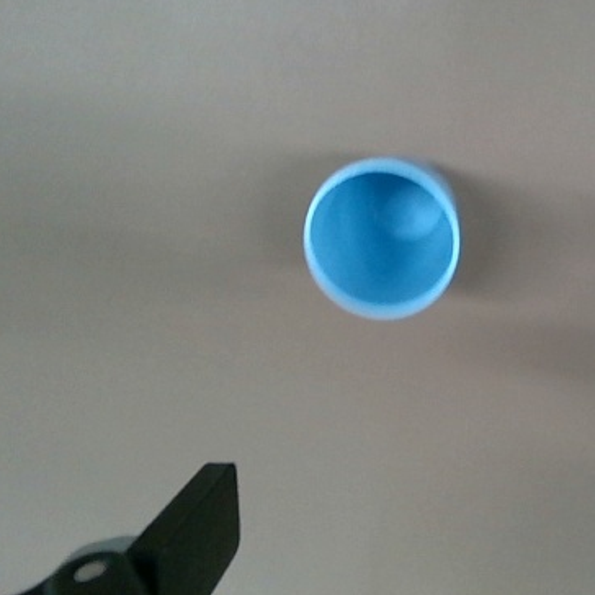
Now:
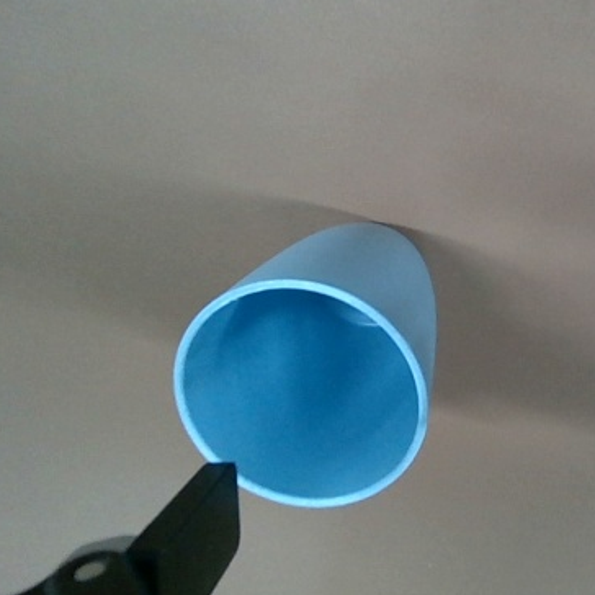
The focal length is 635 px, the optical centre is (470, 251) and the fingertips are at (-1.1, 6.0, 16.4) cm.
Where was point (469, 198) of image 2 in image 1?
[476, 137]
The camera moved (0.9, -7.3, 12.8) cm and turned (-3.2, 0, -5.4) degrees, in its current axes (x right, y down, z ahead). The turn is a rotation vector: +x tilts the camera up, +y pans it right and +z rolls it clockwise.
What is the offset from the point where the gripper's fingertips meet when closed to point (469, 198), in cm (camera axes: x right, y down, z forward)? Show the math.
Same point in image 1: (476, 137)
Lens distortion: small
With the camera's turn undone = (476, 137) rotated by (3.2, 0, 5.4) degrees = (489, 101)
Shift in y = 101 - 198 = -97 px
Pixels from centre = 101 - 251 = -150 px
Depth = (focal length * move down - pixels from centre * move ahead) / shift = (635 * (-7.3) - (-150) * 12.8) / (-97) = (-4635.5 - (-1920)) / (-97) = -2715.5 / (-97) = 28.0 cm
Right of the camera = (x - centre x) * depth / focal length = (469 - 470) * 28.0 / 635 = 0.0 cm
Down from the camera = (y - centre y) * depth / focal length = (198 - 251) * 28.0 / 635 = -2.3 cm
Offset = (right, down, depth) - fingertips = (0.0, -2.3, 28.0) - (-1.1, 6.0, 16.4) = (1.1, -8.3, 11.6) cm
Between the fingers? no
